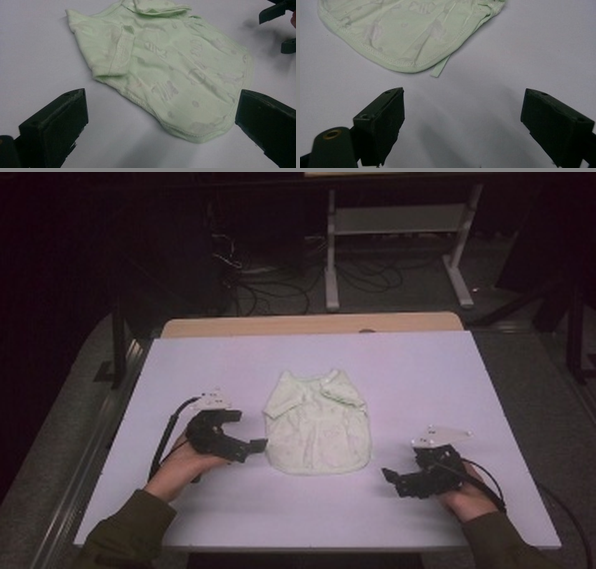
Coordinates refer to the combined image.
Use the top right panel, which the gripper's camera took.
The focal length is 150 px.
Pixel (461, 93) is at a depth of 12.8 cm.
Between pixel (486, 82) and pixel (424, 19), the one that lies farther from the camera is pixel (424, 19).
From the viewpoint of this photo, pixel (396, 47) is 15.2 cm away.
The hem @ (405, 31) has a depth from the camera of 16.3 cm.
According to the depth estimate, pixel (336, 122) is 11.8 cm from the camera.
